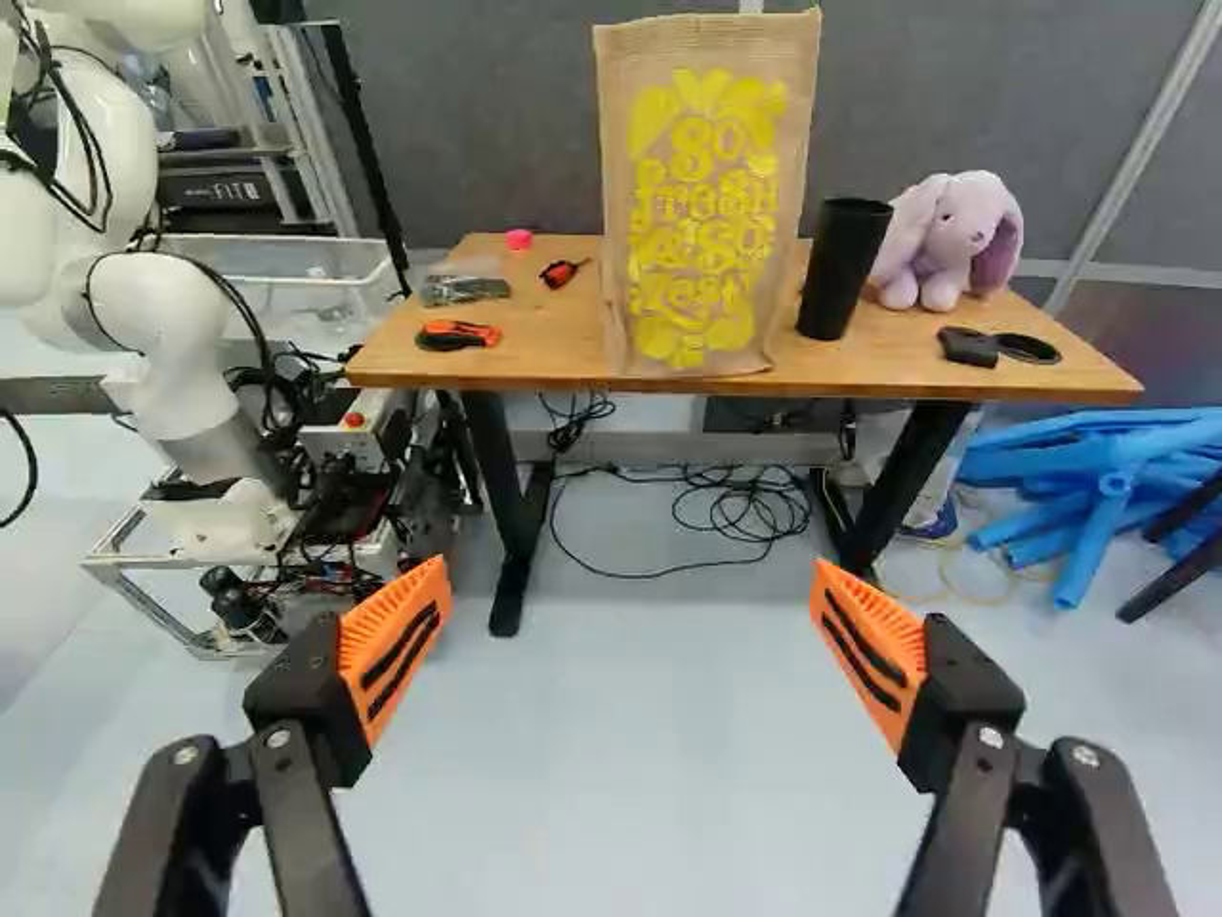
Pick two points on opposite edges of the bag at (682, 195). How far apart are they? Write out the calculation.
Real size ≈ 21.0 cm
Edges: (603, 198), (802, 191)
Size in pixels = √((802 − 603)² + (198 − 191)²) = 199 px
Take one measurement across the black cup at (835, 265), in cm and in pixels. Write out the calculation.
Real size ≈ 7.7 cm
Edges: (810, 256), (865, 277)
Size in pixels = √((865 − 810)² + (277 − 256)²) = 59 px
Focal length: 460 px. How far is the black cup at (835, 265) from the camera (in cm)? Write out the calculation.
Depth = focal length × real size ÷ size in pixels = 460 × 7.7 ÷ 59 = 60.0 cm
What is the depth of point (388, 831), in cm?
78.7
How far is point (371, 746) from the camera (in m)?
0.126
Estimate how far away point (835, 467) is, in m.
1.402
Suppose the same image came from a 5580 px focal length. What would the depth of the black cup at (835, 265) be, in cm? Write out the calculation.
Depth = focal length × real size ÷ size in pixels = 5580 × 7.7 ÷ 59 = 728.2 cm
